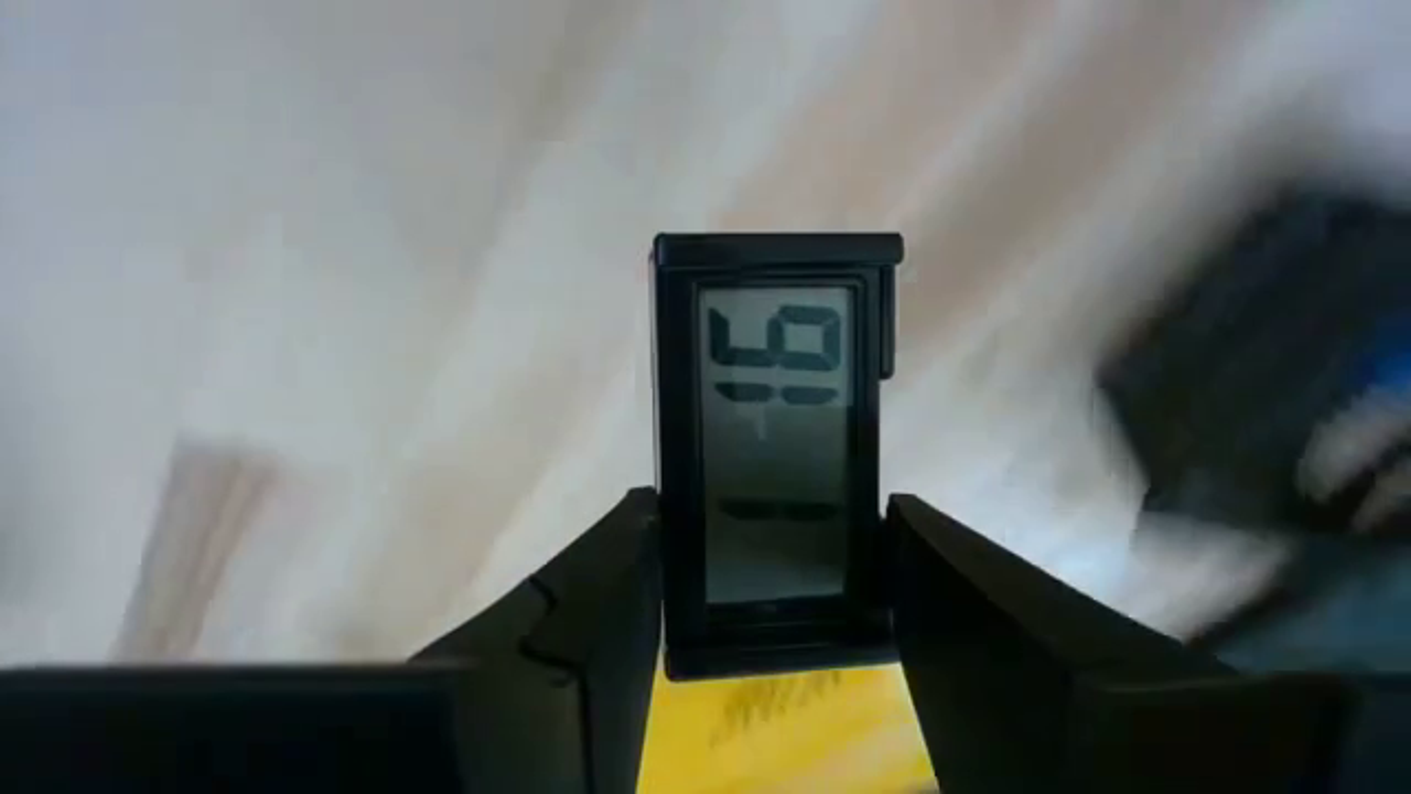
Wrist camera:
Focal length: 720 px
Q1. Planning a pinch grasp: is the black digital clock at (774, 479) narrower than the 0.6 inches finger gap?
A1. No

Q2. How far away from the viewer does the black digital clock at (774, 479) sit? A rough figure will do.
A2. About 4 inches

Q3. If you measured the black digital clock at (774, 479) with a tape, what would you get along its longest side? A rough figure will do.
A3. About 2 inches

